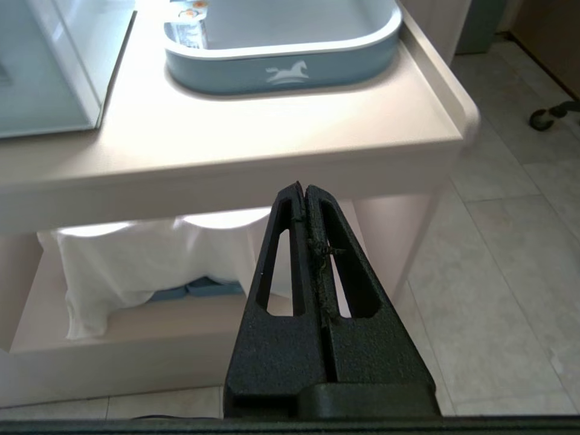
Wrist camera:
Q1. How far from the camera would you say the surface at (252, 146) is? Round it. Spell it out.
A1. forty-seven centimetres

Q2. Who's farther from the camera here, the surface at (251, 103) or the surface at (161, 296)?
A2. the surface at (161, 296)

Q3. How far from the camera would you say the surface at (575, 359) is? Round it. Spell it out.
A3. one hundred twenty-one centimetres

